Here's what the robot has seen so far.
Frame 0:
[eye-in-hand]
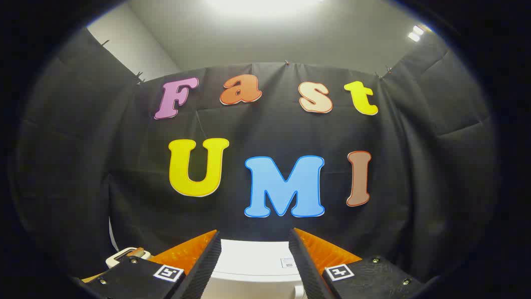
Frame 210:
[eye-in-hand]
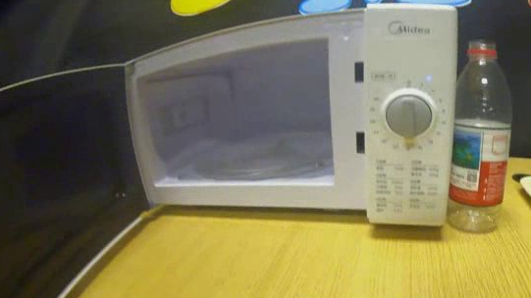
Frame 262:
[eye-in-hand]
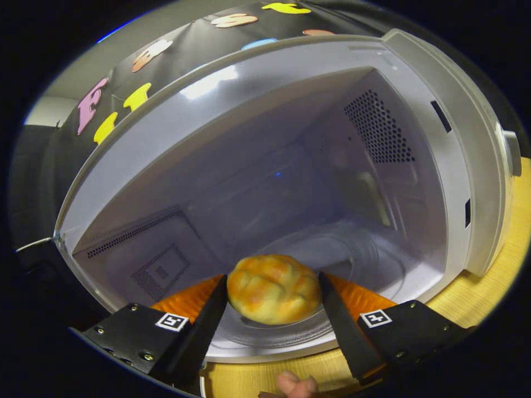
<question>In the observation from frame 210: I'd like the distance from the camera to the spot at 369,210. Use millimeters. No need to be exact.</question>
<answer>The depth of the spot at 369,210 is 301 millimeters.</answer>
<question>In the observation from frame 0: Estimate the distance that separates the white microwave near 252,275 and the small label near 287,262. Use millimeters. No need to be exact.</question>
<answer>The small label near 287,262 lies at a distance from the white microwave near 252,275 of about 122 millimeters.</answer>
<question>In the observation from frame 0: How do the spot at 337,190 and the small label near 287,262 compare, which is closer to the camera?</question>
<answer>Between the spot at 337,190 and the small label near 287,262, the one that comes first in depth is the small label near 287,262.</answer>
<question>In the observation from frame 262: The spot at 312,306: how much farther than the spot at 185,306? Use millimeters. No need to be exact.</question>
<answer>The extra depth of the spot at 312,306 over the spot at 185,306 is 22 millimeters.</answer>
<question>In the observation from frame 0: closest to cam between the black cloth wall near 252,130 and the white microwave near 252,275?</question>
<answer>Comparing the black cloth wall near 252,130 and the white microwave near 252,275, the smaller distance from the camera belongs to the white microwave.</answer>
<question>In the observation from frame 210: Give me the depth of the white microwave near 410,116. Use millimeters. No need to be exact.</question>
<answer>The distance between the lens and the white microwave near 410,116 is 253 millimeters.</answer>
